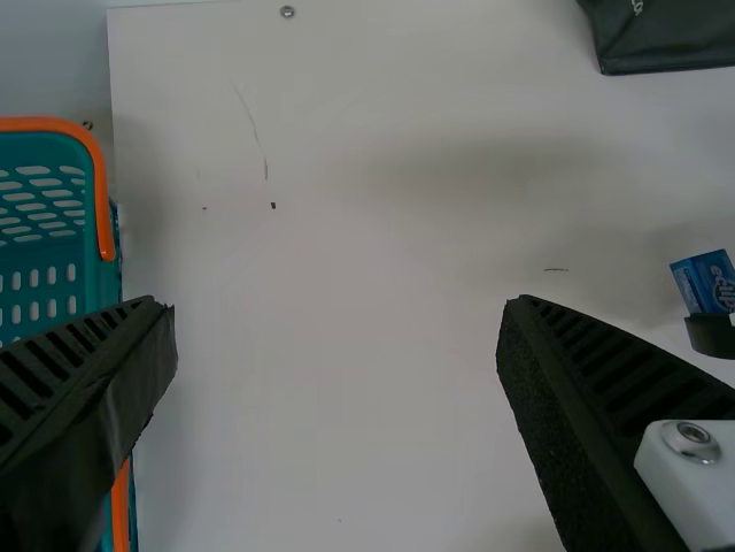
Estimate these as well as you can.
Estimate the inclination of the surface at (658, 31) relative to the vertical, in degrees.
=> 6
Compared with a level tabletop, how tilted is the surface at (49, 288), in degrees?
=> 1
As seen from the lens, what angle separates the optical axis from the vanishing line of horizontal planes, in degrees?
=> 74
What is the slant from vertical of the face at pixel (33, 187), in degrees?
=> 6
